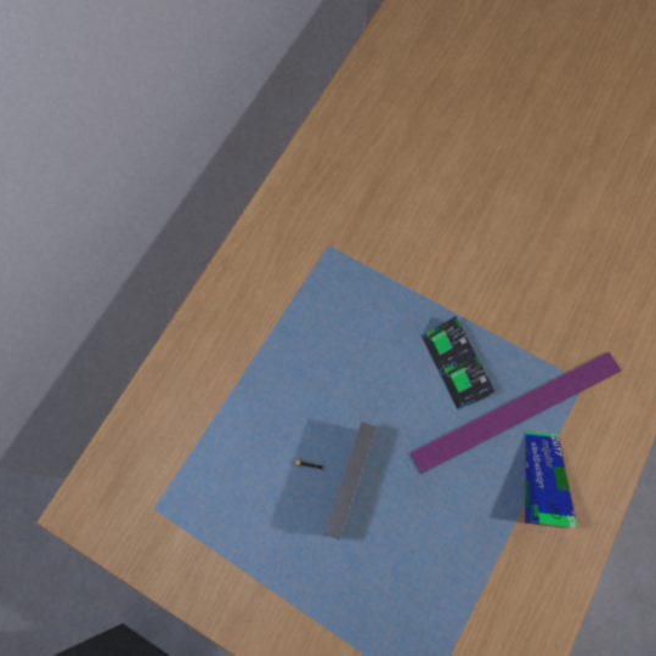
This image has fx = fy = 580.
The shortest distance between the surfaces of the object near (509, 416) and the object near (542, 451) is 1.2 cm.
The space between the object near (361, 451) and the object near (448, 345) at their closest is 11.3 cm.
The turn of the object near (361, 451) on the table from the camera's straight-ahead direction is 24°.
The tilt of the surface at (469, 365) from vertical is 54°.
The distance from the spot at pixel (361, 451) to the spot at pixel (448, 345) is 19.4 cm.
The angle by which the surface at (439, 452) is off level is 0°.
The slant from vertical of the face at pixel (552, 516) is 63°.
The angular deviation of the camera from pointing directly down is 18°.
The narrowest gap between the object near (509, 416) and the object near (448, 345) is 1.9 cm.
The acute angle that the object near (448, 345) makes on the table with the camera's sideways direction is 67°.
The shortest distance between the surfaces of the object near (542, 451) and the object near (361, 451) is 19.0 cm.
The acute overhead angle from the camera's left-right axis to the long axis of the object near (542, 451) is 84°.
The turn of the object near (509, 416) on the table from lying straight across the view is 26°.
